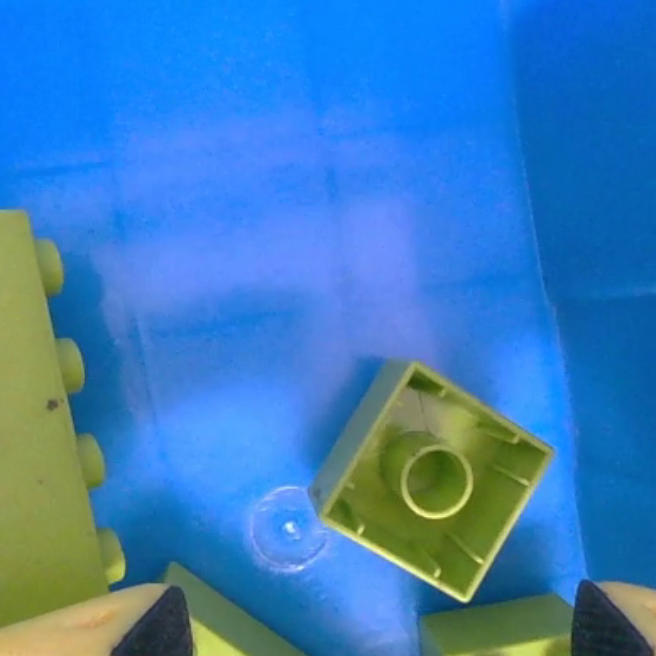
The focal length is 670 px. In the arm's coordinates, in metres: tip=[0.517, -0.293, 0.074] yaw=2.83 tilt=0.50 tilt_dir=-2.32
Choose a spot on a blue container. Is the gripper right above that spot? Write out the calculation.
Blue container: pixel (628, 183)
Where the gripper would land: (330, 539)
Offset right in the image ~ 0.045 m
Offset up in the image ~ 0.065 m
Image right, in the arm's axes = (cos(yaw), sin(yaw)) = (cos(2.83), sin(2.83)) = (-0.952, 0.307)
Image up, in the arm's axes = (-sin(yaw), cos(yaw)) = (-0.307, -0.952)
Move = offset right * image right + offset up * image up = 0.045 * (-0.952, 0.307) + 0.065 * (-0.307, -0.952) = (-0.063, -0.048) m
Target = tip + move = (0.517, -0.293) + (-0.063, -0.048) = (0.454, -0.341) m
Length of the move = sqrt((-0.063)**2 + (-0.048)**2) = 0.079 m
Lined up (within 0.02 m)? 0.079 >= 0.02, so no
